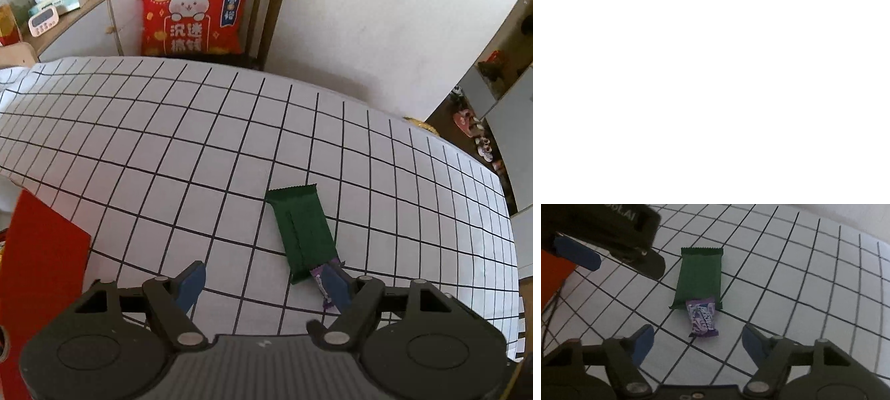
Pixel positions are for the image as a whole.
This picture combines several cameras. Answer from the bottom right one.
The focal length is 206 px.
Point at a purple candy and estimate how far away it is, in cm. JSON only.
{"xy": [702, 320], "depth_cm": 19.1}
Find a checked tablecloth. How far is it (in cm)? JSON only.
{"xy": [800, 272], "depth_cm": 22.6}
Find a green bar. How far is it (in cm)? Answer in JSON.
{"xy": [699, 277], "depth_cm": 22.7}
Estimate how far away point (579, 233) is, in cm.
8.1
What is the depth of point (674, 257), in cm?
26.9
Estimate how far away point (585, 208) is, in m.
0.067
